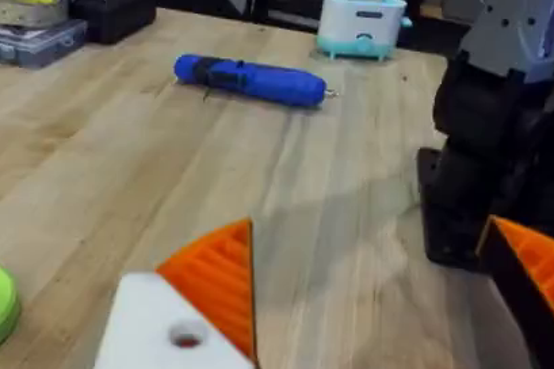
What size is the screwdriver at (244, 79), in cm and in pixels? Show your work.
Actual size: about 21.0 cm
Edges: (173, 69), (327, 92)
Size in the image = sqrt((327 - 173)^2 + (92 - 69)^2) = 156 px
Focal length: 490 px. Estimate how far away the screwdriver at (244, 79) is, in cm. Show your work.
Depth = focal length * actual size / size in the image = 490 * 21.0 / 156 = 66.0 cm
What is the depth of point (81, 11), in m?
0.741
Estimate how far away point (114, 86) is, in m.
0.653
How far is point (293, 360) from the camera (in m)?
0.337
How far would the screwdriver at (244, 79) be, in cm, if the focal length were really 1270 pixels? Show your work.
Depth = focal length * actual size / size in the image = 1270 * 21.0 / 156 = 171.0 cm
